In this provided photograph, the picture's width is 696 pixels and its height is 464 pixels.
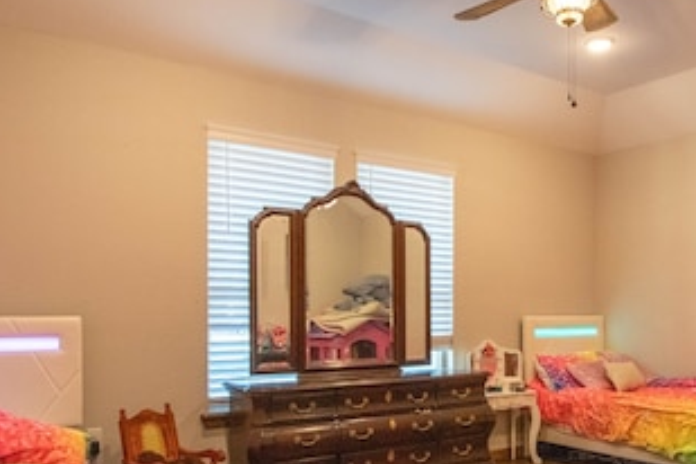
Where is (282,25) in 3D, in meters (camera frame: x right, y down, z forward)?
(-0.36, -1.22, 4.28)

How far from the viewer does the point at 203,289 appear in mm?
4304

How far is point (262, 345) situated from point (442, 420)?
4.22ft

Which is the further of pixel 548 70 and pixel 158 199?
pixel 548 70

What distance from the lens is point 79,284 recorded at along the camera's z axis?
3.96 meters

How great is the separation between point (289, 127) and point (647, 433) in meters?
3.24

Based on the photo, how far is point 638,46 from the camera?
4523 millimetres

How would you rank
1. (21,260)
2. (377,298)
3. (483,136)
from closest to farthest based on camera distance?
(21,260)
(377,298)
(483,136)

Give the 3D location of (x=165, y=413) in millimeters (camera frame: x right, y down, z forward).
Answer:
(-1043, 1073, 3940)

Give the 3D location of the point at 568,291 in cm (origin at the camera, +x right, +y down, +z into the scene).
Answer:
(206, 56, 592)

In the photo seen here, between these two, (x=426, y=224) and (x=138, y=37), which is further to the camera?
(x=426, y=224)

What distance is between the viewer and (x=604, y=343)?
594 cm

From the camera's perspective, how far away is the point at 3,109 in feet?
12.7

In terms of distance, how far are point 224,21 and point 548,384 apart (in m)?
3.57

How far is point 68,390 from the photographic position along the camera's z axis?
3706mm

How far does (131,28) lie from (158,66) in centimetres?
28

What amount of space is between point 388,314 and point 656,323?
2588 millimetres

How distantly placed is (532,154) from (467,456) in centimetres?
278

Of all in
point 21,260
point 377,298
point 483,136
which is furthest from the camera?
point 483,136

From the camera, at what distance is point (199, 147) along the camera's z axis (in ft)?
14.4

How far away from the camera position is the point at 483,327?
5.36 m

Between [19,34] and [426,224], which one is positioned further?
[426,224]

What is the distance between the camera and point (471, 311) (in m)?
5.31
